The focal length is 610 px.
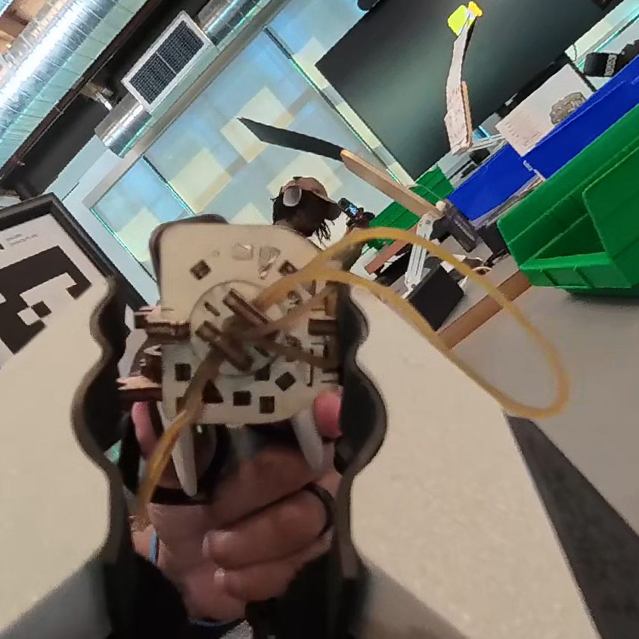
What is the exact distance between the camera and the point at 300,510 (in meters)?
0.245

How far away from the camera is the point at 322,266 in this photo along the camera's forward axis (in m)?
0.141

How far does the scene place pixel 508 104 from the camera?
3.929 metres

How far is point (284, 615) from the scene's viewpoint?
25.1 centimetres

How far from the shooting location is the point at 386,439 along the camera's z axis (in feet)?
0.294

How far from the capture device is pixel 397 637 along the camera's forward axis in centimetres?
6.9

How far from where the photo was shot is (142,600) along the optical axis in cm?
23.2

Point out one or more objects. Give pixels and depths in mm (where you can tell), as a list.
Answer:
- wooden model [241,328]: 144 mm
- rubber band [493,328]
